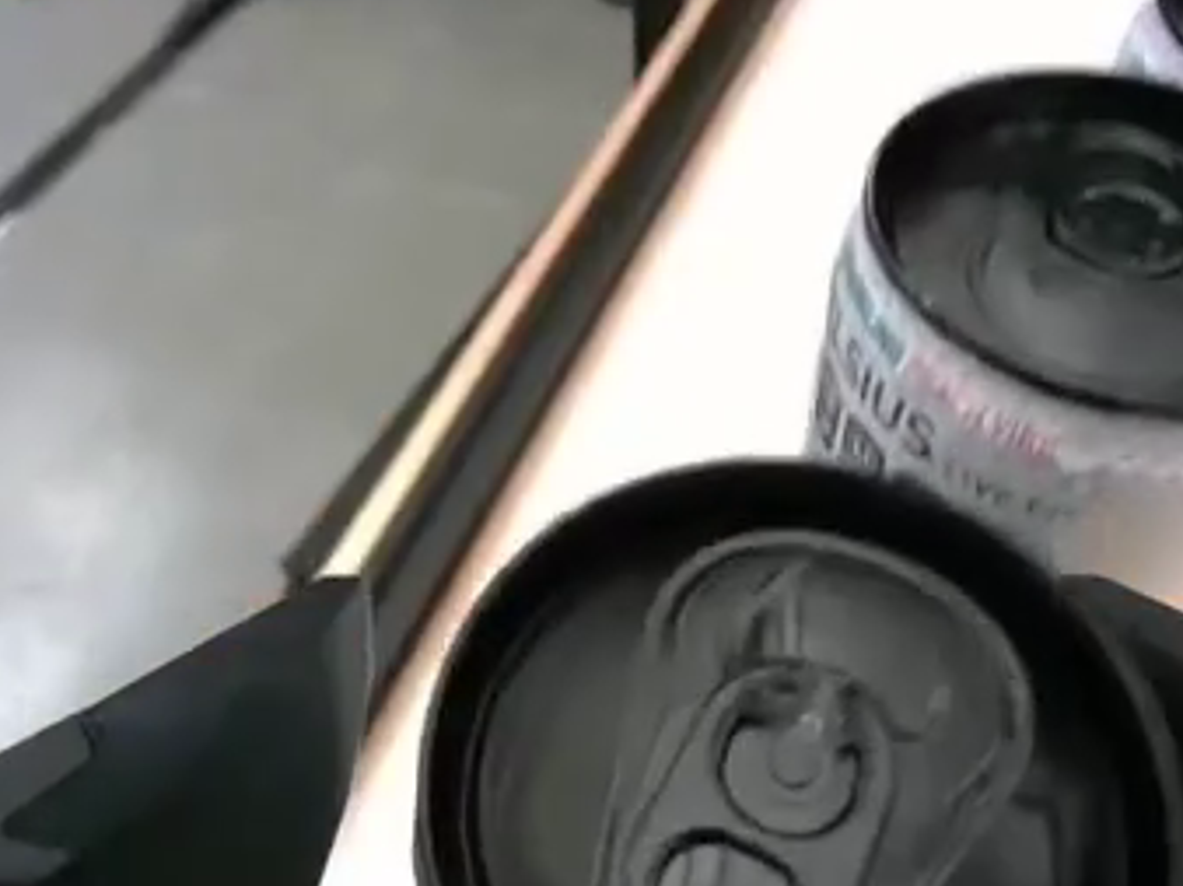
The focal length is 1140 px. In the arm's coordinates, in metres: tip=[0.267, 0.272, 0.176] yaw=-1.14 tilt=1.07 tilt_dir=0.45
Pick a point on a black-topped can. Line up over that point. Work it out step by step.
Black-topped can: at (796, 765)
Spot straight below the gripper: (699, 622)
Offset right in the picture ≈ 0.005 m
Offset up in the picture ≈ -0.022 m
Picture right, in the arm's axes = (cos(yaw), sin(yaw)) = (cos(-1.14), sin(-1.14)) = (0.418, -0.909)
Picture up, in the arm's axes = (-sin(yaw), cos(yaw)) = (0.909, 0.418)
Move = offset right × picture right + offset up × picture up = 0.005 × (0.418, -0.909) + (-0.022) × (0.909, 0.418) = (-0.018, -0.014) m
Goal = tip + move = (0.267, 0.272) + (-0.018, -0.014) = (0.249, 0.258) m
Distance to move = √((-0.018)² + (-0.014)²) = 0.023 m
Already lined up (within 0.02 m)? 0.023 ≥ 0.02, so no
